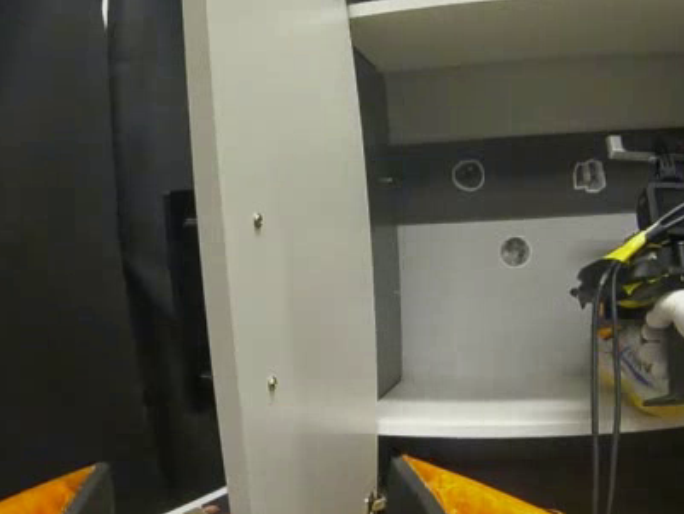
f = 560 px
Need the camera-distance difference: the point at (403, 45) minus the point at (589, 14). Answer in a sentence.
The depth of the point at (403, 45) minus the depth of the point at (589, 14) comes out to 0.107 m.
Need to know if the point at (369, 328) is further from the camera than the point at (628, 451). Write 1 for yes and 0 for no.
0
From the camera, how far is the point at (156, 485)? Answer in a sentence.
From the viewpoint of this photo, the point at (156, 485) is 1.155 m away.
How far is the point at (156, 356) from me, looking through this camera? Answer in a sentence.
The range from the camera to the point at (156, 356) is 1.143 m.
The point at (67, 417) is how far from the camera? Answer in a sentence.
Measured from the camera, the point at (67, 417) is 0.963 m away.
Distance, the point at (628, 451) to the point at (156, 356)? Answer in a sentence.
The point at (156, 356) lies at a distance from the point at (628, 451) of about 0.960 m.
